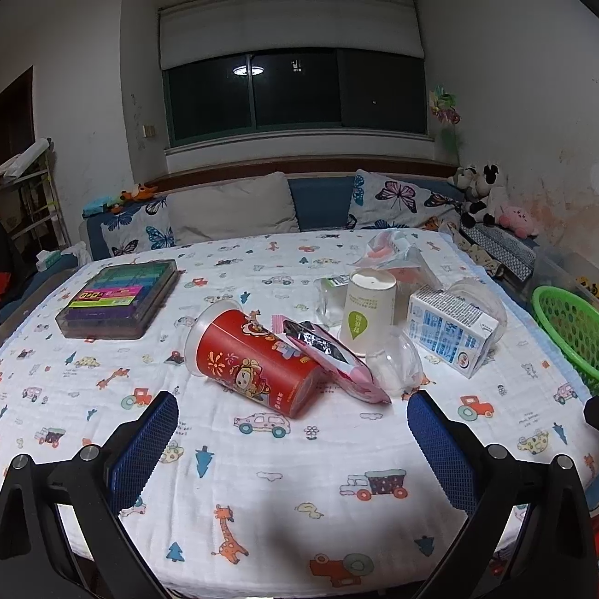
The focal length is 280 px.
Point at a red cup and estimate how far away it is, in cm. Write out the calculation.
Location: (254, 364)
Opposite edges: (232, 390), (273, 333)
Apparent size = √((273 − 232)² + (390 − 333)²) = 70 px
True size ≈ 6.7 cm
Distance from the camera = focal length × true size ÷ apparent size = 280 × 6.7 ÷ 70 = 26.8 cm
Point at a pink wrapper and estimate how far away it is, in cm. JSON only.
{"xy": [332, 359], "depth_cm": 23.7}
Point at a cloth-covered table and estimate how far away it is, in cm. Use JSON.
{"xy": [290, 460], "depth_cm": 22.3}
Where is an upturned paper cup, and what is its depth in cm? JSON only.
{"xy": [367, 308], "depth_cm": 29.1}
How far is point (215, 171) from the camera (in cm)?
150.1
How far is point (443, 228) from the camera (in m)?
1.16
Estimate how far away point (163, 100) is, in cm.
160.6
